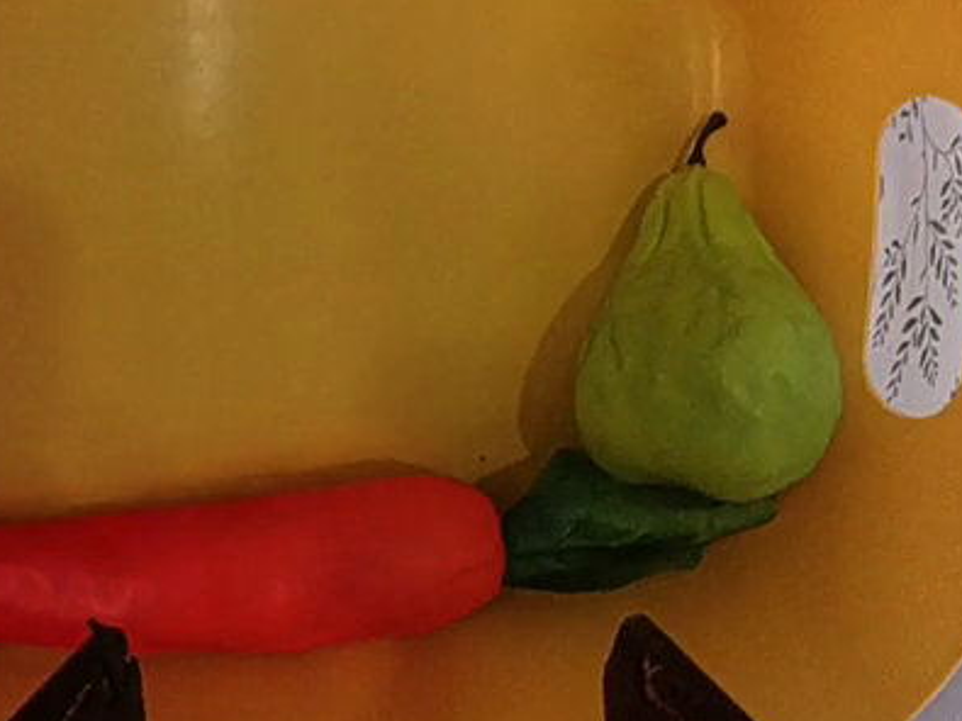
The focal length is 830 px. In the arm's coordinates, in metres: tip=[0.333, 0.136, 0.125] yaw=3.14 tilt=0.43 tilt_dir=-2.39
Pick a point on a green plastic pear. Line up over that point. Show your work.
Green plastic pear: at (709, 371)
Where the gripper would land: (219, 390)
Error right in the picture: about 0.104 m
Error up in the picture: about 0.006 m
Picture right, in the arm's axes = (cos(yaw), sin(yaw)) = (cos(3.14), sin(3.14)) = (-1.000, 0.002)
Picture up, in the arm's axes = (-sin(yaw), cos(yaw)) = (-0.002, -1.000)
Move = error right * picture right + error up * picture up = 0.104 * (-1.000, 0.002) + 0.006 * (-0.002, -1.000) = (-0.104, -0.006) m
New position = tip + move = (0.333, 0.136) + (-0.104, -0.006) = (0.229, 0.130) m
Distance to move = sqrt((-0.104)^2 + (-0.006)^2) = 0.104 m
Already lined up (within 0.02 m)? 0.104 >= 0.02, so no
